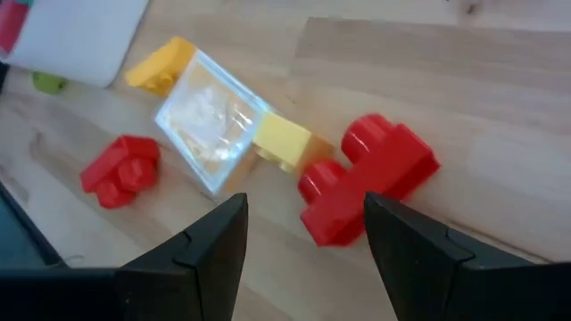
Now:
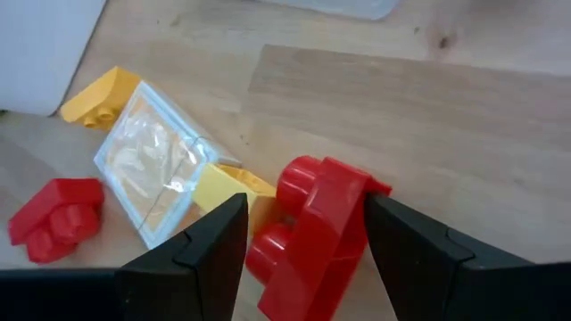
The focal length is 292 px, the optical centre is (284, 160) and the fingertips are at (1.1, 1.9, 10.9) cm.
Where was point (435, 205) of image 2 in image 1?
[464, 146]
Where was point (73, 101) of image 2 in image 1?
[139, 67]
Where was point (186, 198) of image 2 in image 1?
[243, 147]
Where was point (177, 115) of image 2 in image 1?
[233, 79]
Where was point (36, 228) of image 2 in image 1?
[103, 180]
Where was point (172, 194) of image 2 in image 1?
[229, 145]
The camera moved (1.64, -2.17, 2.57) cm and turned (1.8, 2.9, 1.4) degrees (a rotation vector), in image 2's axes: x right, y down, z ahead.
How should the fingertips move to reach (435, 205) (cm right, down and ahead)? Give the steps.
Match in image 1: (464, 146)
Lens distortion: small
Corrected for the turn = (464, 146) rotated by (-1.8, -2.9, -1.4) degrees = (444, 151)
Shift in y = 151 - 205 = -54 px
Pixels from centre = 151 - 160 = -9 px
Depth = (focal length · move down - pixels from centre · move ahead) / shift = (292 · (-2.17) - (-9) · 2.57) / (-54) = (-633.64 - (-23.13)) / (-54) = -610.51 / (-54) = 11.3 cm
Right of the camera = (x - centre x) · depth / focal length = (435 - 284) · 11.3 / 292 = 5.8 cm
Down from the camera = (y - centre y) · depth / focal length = (205 - 160) · 11.3 / 292 = 1.7 cm
From the fingertips = (right, down, depth) - fingertips = (5.8, 1.7, 11.3) - (1.1, 1.9, 10.9) = (4.7, -0.2, 0.4) cm
Between the fingers? maybe
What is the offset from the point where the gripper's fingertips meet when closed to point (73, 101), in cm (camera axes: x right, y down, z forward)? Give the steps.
Match in image 1: (139, 67)
Lens distortion: small
Corrected for the turn = (139, 67) rotated by (-1.8, -2.9, -1.4) degrees = (119, 78)
Shift in x = 119 - 73 = 46 px
Pixels from centre = 119 - 284 = -165 px
Depth = (focal length · move right - pixels from centre · move ahead) / shift = (292 · 1.64 - (-165) · 2.57) / 46 = (478.88 - (-424.05)) / 46 = 902.93 / 46 = 19.6 cm
Right of the camera ≈ -14.4 cm
Down from the camera ≈ -4.0 cm
From the fingertips = (right, down, depth) - fingertips = (-14.4, -4.0, 19.6) - (1.1, 1.9, 10.9) = (-15.5, -5.9, 8.7) cm
Between the fingers? no
